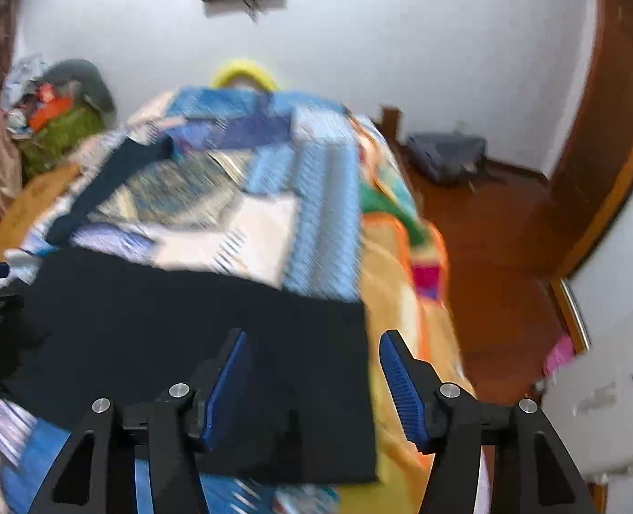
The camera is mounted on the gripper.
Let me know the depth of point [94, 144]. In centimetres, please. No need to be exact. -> 80 cm
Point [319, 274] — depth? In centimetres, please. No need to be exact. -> 32 cm
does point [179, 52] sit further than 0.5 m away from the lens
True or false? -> True
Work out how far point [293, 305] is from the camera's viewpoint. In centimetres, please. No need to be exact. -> 27 cm
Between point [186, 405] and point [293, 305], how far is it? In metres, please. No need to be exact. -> 0.21 m
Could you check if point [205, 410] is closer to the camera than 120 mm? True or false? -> True
